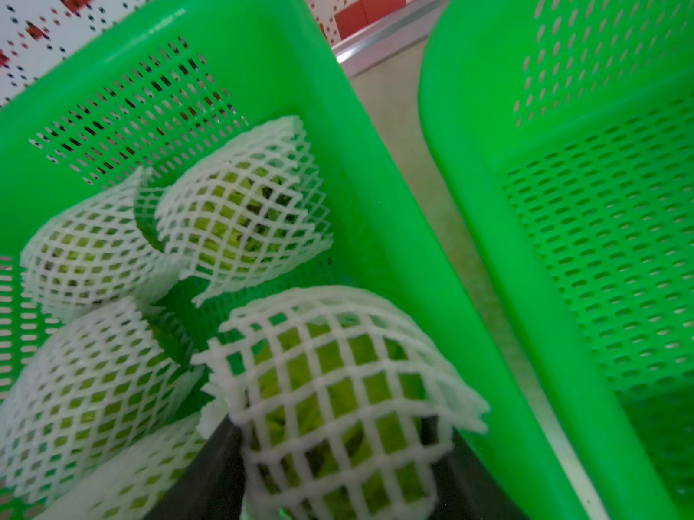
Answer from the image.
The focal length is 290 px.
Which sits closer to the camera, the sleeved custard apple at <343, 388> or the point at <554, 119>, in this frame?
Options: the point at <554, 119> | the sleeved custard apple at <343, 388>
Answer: the sleeved custard apple at <343, 388>
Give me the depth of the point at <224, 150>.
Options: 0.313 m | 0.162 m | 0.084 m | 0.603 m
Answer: 0.162 m
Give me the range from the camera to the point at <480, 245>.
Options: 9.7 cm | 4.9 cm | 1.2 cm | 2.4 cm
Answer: 9.7 cm
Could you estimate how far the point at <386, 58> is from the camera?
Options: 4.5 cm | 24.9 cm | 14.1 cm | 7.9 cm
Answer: 24.9 cm
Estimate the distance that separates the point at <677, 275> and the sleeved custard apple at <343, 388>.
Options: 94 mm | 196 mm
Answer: 196 mm
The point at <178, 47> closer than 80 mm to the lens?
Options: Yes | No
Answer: No
